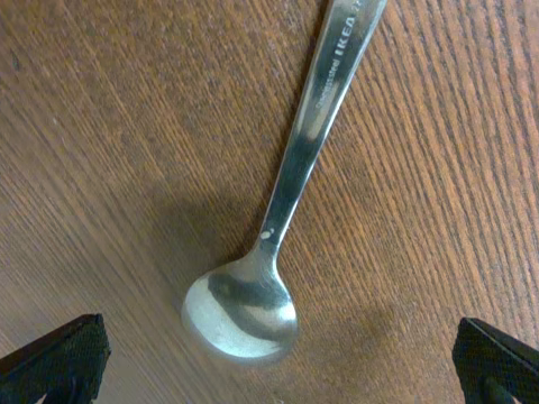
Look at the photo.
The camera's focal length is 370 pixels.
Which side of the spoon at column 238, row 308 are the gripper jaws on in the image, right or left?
Right
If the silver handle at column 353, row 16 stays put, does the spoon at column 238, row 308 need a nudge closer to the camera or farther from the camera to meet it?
Closer
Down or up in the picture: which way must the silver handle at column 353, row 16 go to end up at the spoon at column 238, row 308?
Down
